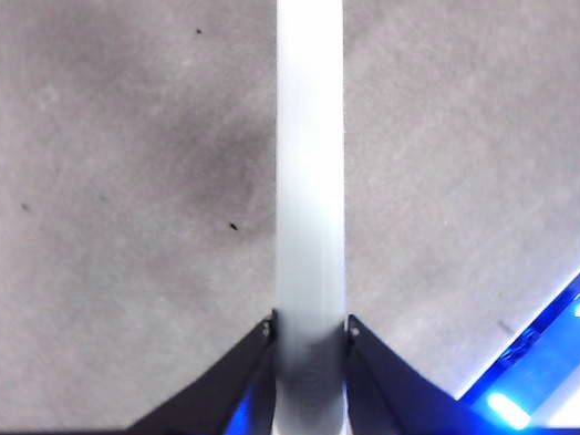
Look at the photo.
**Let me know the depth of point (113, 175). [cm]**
About 30.3cm from the camera.

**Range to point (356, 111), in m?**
It's about 0.293m away.

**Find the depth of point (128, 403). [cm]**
That's 27.7cm.

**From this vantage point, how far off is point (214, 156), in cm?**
Maybe 29.8cm.

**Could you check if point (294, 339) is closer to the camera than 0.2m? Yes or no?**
yes

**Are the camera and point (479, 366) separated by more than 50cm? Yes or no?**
no

